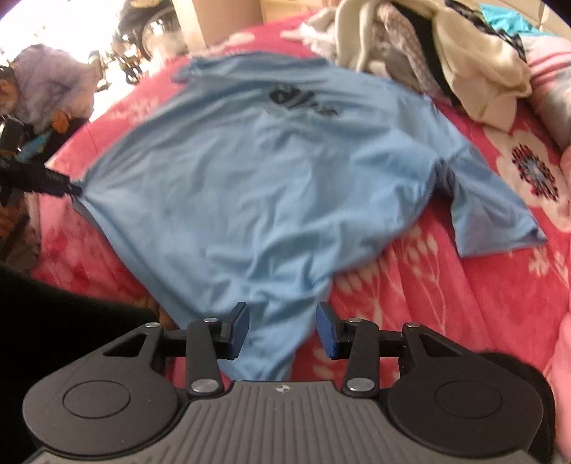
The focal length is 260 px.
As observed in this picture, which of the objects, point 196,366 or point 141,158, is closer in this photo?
point 196,366

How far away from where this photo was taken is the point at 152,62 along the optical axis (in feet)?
4.34

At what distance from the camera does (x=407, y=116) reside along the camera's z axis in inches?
13.18

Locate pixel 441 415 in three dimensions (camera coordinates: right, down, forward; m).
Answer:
(0.034, 0.037, 0.041)

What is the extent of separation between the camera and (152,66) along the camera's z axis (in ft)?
4.36

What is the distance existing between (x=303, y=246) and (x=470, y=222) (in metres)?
0.18

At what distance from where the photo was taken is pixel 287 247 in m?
0.26

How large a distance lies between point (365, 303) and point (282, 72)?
1.426 ft

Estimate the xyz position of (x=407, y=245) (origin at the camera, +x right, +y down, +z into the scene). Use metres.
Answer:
(0.127, 0.002, 0.253)

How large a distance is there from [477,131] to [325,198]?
0.31 m

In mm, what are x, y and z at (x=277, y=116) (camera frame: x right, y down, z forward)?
(-7, -181, 352)

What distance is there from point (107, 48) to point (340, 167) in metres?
2.12

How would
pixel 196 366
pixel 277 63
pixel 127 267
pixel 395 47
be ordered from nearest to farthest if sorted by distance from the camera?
pixel 196 366, pixel 127 267, pixel 395 47, pixel 277 63

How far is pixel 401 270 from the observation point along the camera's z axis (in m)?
0.24

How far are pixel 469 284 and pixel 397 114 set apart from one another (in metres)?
0.26

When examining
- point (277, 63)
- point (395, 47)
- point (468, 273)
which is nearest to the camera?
point (468, 273)

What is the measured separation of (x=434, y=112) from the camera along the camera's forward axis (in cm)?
33.7

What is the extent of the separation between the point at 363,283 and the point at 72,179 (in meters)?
0.51

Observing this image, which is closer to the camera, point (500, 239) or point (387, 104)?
point (500, 239)

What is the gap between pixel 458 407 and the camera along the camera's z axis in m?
0.04

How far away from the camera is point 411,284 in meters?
0.23

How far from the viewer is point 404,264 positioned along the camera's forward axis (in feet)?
0.81

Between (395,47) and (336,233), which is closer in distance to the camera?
(336,233)
